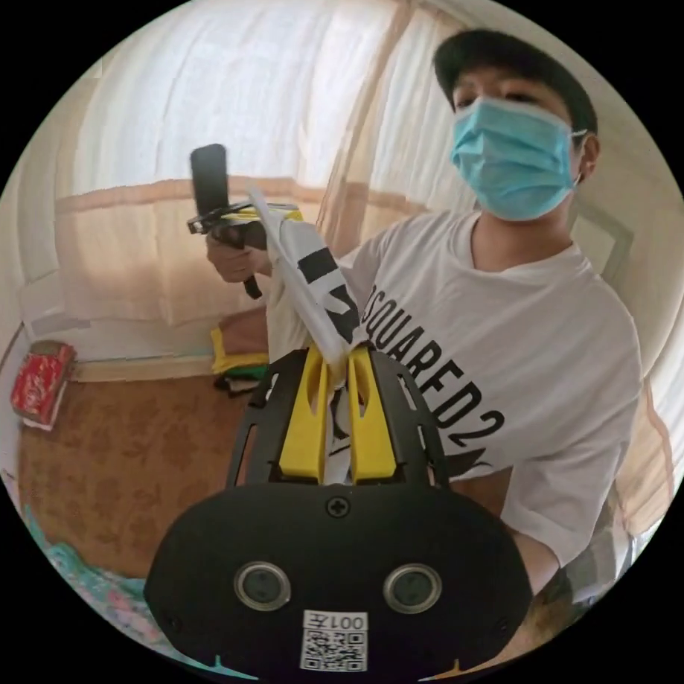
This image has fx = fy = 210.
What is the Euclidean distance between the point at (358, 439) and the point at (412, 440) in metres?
Roughly 0.020 m.
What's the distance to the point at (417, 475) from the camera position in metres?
About 0.058 m.
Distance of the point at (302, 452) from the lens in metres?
It's about 0.066 m away.
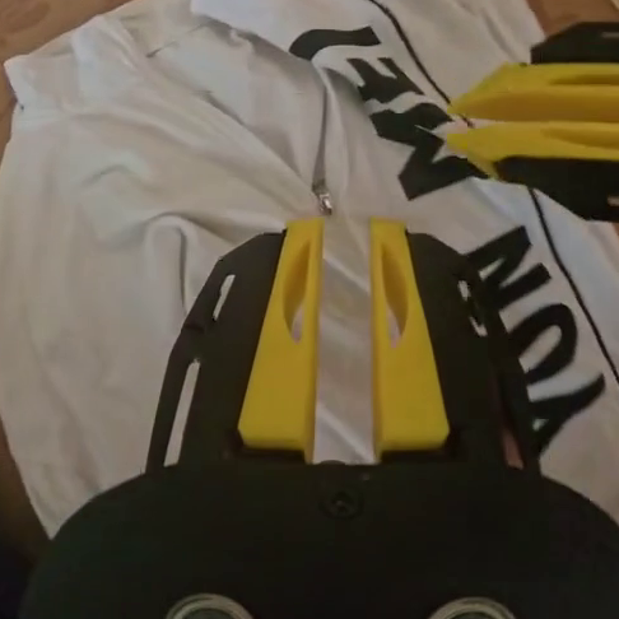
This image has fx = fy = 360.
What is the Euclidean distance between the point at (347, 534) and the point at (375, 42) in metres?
Roughly 0.302 m.
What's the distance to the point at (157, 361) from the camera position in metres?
About 0.226 m.
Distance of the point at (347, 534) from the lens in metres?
It's about 0.051 m away.
